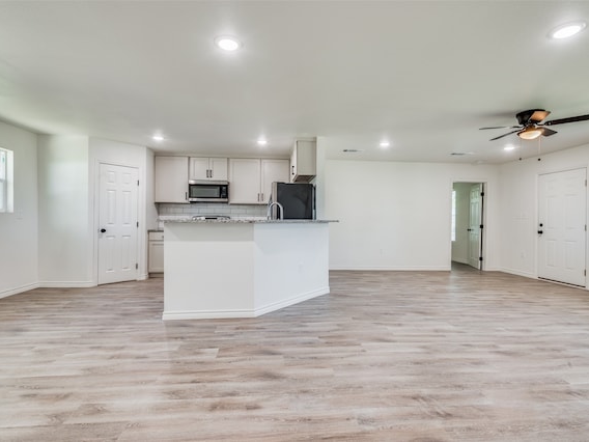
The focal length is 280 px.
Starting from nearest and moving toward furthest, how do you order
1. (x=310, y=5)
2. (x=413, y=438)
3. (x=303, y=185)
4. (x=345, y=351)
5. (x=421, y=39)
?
1. (x=413, y=438)
2. (x=310, y=5)
3. (x=421, y=39)
4. (x=345, y=351)
5. (x=303, y=185)

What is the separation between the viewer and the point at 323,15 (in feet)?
5.76

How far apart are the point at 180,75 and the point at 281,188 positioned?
2205 millimetres

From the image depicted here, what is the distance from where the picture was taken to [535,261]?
557 cm

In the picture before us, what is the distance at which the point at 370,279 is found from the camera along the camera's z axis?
206 inches

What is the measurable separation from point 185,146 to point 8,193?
8.47ft

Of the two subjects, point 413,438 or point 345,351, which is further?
point 345,351

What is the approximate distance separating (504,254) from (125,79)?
25.1 ft

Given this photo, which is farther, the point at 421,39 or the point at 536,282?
the point at 536,282

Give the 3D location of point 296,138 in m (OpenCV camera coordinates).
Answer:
(0.03, -1.34, 4.51)

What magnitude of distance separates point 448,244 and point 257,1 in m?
6.23

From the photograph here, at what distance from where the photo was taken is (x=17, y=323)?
298 centimetres

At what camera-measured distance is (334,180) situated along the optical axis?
20.5 feet

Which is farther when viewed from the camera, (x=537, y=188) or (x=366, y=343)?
(x=537, y=188)

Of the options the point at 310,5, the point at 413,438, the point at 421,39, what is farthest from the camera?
the point at 421,39

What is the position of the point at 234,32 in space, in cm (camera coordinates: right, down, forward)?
(-41, -131, 193)

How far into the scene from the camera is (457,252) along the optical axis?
770 cm

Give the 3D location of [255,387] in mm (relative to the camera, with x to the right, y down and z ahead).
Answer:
(-257, 1104, 1840)

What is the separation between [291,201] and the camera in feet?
14.6

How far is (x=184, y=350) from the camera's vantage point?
2.37 meters

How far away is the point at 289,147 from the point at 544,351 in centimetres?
435

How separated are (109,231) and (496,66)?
18.6ft

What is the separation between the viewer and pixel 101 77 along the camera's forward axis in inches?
102
